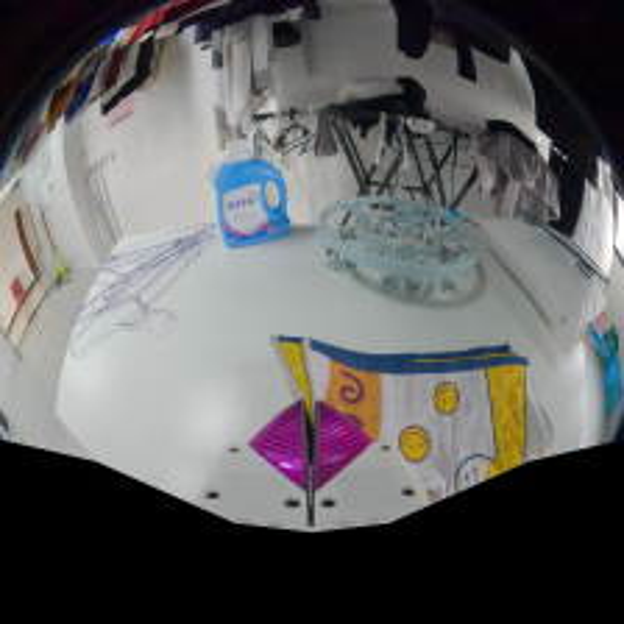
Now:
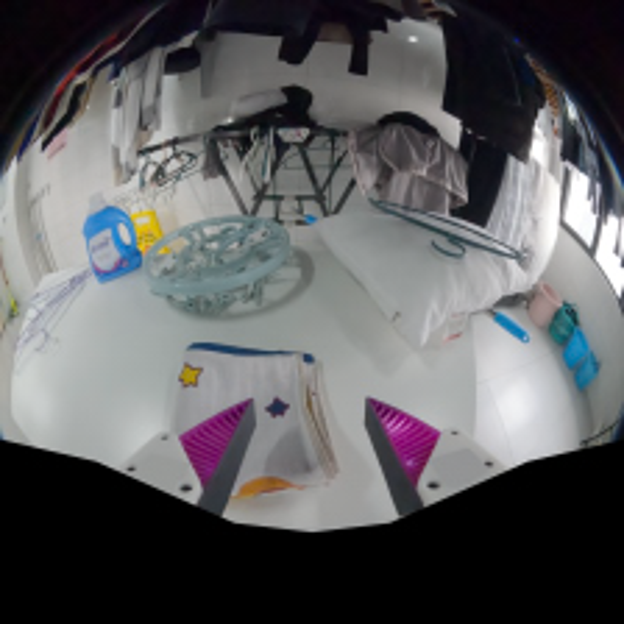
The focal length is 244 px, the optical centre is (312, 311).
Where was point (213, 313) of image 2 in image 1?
[415, 297]
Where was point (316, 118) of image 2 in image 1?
[430, 112]
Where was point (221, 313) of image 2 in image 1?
[425, 298]
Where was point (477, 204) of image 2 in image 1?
[565, 221]
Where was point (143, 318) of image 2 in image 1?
[329, 295]
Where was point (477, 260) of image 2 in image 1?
[595, 281]
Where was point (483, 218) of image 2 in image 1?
[569, 235]
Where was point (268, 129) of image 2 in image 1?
[398, 116]
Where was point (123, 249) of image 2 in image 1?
[271, 212]
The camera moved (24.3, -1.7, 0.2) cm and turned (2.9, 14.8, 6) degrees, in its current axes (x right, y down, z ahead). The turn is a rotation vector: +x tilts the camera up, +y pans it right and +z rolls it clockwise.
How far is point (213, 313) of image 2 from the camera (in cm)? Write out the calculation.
Match in image 1: (415, 297)
Lens distortion: too large to triangulate
Estimated depth ≈ 40.5 cm
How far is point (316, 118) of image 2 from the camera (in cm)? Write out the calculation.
Match in image 1: (430, 112)
Lens distortion: too large to triangulate
Estimated depth ≈ 93.9 cm
